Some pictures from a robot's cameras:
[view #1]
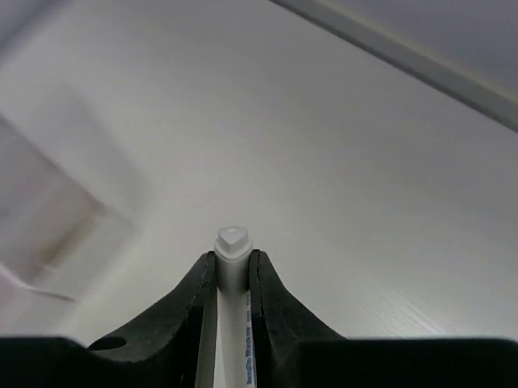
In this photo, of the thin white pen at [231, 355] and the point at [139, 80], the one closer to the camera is the thin white pen at [231, 355].
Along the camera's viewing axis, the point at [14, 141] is 361 millimeters out.
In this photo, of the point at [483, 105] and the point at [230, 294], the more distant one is the point at [483, 105].
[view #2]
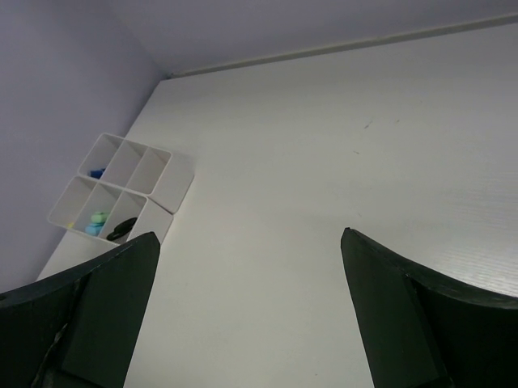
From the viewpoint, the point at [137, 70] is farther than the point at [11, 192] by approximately 216 millimeters.
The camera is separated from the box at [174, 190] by 594 millimeters.
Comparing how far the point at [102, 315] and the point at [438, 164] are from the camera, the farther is the point at [438, 164].
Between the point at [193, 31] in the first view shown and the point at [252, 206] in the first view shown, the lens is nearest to the point at [252, 206] in the first view shown.
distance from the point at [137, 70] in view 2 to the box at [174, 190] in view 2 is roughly 491 millimeters
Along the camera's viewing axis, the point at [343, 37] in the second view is 654 millimeters out.
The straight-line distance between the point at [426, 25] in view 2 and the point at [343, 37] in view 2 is 157 millimeters.
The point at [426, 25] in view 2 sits 569 millimeters from the camera.
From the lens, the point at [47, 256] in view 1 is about 398 millimeters away.
